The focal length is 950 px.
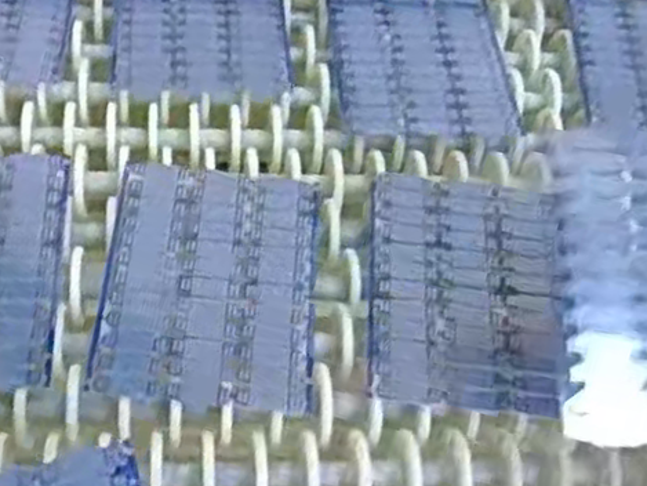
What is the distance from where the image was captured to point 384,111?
1.881ft

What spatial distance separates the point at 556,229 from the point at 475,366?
9.9 cm

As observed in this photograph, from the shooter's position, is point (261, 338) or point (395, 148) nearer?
point (261, 338)

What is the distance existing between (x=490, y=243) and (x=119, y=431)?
0.732 ft

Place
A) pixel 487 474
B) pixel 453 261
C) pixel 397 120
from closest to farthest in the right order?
pixel 487 474, pixel 453 261, pixel 397 120

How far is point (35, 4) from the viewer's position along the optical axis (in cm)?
58.8

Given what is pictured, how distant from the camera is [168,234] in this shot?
19.57 inches

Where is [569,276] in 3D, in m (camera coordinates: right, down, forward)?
(0.127, 0.018, 0.508)

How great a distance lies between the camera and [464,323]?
0.493 metres

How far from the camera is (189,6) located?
1.979 feet

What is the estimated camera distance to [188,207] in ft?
1.675

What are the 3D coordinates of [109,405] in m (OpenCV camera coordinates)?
(-0.101, 0.077, 0.439)

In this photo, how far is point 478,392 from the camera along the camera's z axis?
1.541ft

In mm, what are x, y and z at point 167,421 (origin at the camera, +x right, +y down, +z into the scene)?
(-74, 85, 441)

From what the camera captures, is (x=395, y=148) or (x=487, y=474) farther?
(x=395, y=148)

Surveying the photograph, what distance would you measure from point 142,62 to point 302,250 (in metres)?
0.164

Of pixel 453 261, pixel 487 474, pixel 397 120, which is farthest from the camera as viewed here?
pixel 397 120

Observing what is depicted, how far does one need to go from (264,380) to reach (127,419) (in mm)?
68

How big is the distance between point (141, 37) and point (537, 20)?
0.872 feet

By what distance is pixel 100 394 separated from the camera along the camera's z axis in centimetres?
43.9

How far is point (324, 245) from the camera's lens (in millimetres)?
522

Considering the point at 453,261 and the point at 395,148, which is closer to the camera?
the point at 453,261

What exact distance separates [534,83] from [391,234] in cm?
17.6
